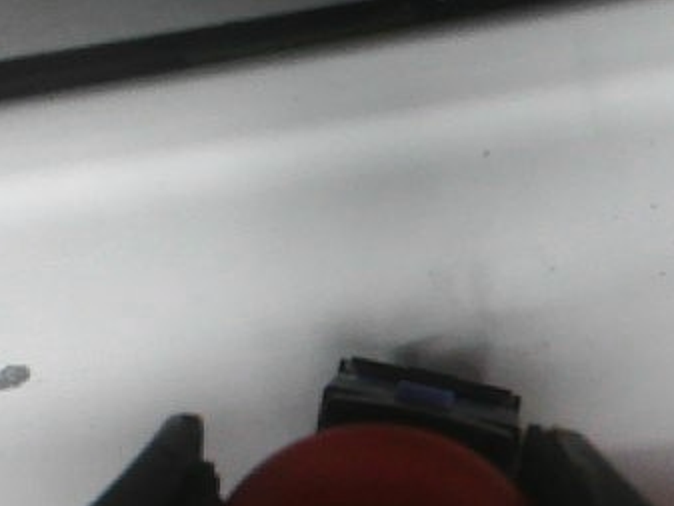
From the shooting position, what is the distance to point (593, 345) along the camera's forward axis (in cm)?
17.6

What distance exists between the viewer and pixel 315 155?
0.18m

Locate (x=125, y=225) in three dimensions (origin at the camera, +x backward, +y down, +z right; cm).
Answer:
(-18.3, -0.5, -3.9)

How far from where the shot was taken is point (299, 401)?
7.08 inches

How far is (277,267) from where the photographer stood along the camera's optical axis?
18.1cm

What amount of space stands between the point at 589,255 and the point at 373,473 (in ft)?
0.28

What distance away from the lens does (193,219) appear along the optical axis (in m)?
0.18

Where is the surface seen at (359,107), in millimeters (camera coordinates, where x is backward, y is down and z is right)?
(-180, -27, 4)

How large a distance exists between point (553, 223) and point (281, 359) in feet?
0.18

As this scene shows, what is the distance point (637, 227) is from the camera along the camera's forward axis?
17.6cm

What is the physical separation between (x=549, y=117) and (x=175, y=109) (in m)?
0.07

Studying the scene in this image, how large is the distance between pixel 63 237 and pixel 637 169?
10.6 centimetres

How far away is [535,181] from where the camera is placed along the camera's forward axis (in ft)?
0.58

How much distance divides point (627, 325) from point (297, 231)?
0.06 meters

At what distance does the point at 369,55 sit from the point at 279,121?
2.0 centimetres

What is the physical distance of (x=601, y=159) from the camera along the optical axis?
0.581ft

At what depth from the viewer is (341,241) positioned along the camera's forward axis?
0.591 feet

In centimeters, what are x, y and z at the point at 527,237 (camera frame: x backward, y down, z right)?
(-17.8, -0.3, 3.5)
